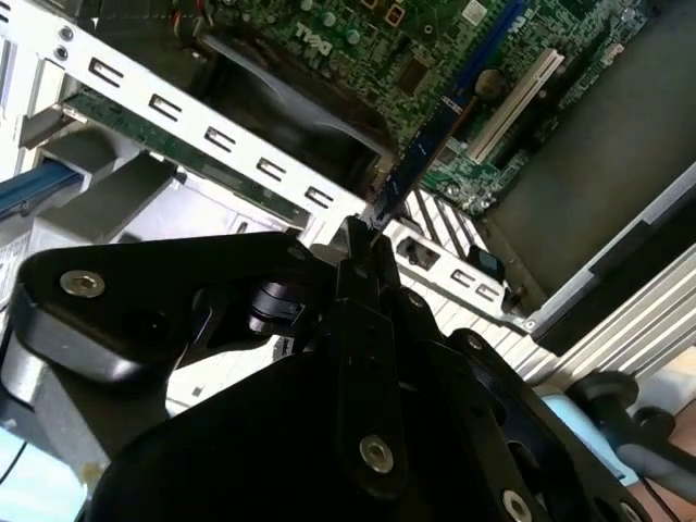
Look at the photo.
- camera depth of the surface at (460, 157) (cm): 32.8
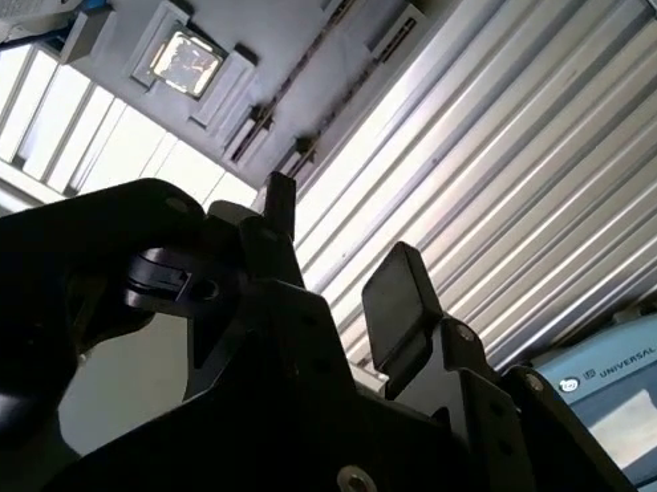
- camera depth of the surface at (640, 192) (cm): 38.7
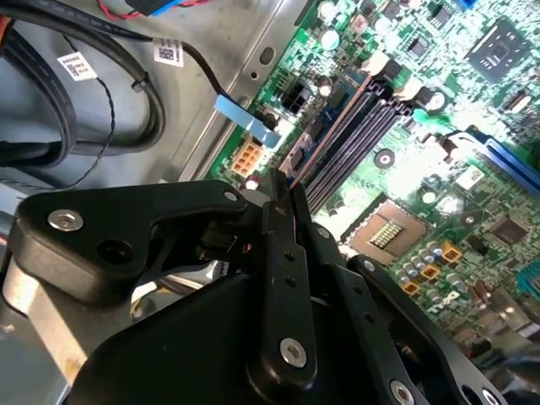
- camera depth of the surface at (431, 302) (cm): 25.1
